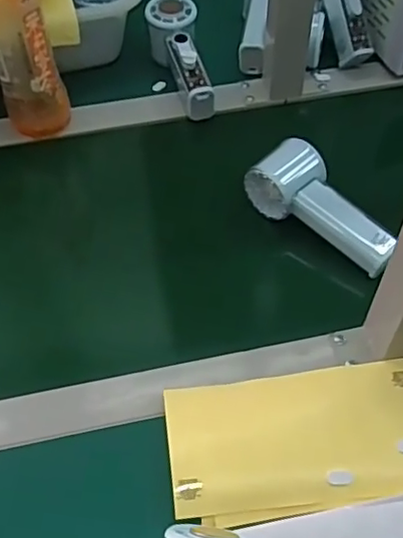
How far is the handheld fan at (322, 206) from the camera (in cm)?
53.4
